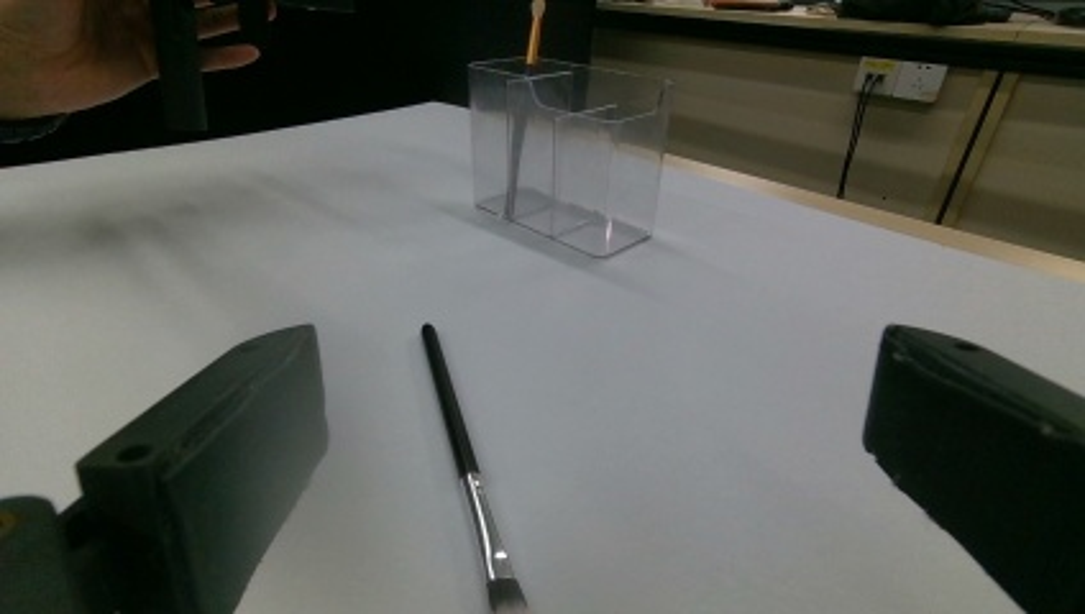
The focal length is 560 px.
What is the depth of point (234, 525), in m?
0.06
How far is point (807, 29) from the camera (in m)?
1.35
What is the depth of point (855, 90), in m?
1.33
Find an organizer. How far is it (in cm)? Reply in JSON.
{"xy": [571, 152], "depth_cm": 32.6}
